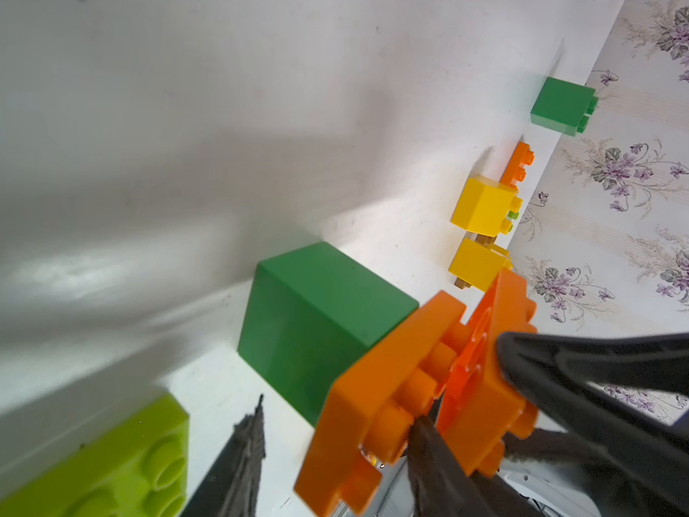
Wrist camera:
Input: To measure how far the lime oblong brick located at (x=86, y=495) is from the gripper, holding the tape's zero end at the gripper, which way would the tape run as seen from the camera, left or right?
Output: left
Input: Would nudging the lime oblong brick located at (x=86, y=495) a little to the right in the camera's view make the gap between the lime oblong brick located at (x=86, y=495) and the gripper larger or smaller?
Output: smaller
